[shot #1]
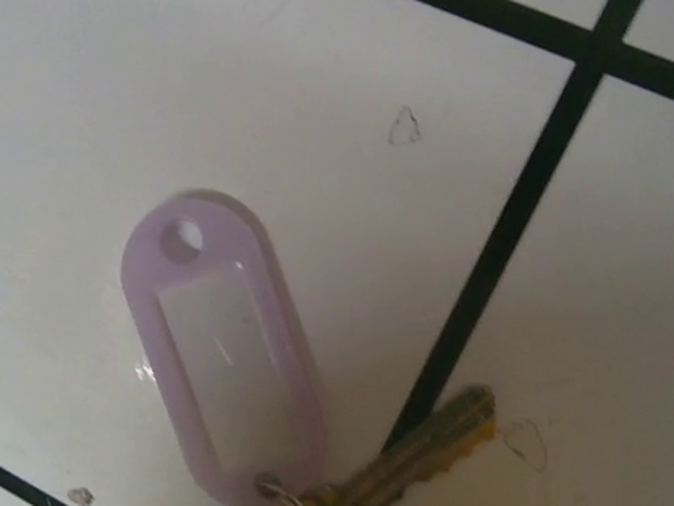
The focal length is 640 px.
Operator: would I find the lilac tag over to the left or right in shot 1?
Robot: Left.
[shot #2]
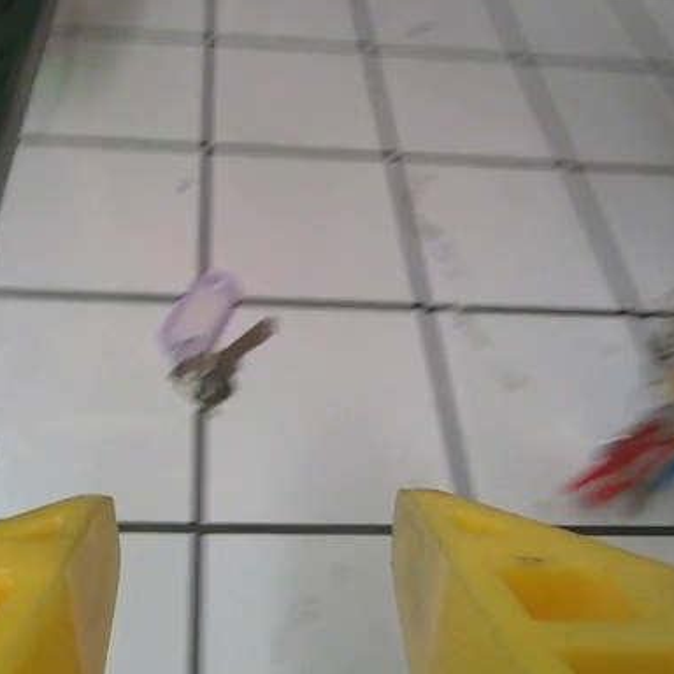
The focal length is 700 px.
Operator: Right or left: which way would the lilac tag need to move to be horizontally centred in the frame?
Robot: Right.
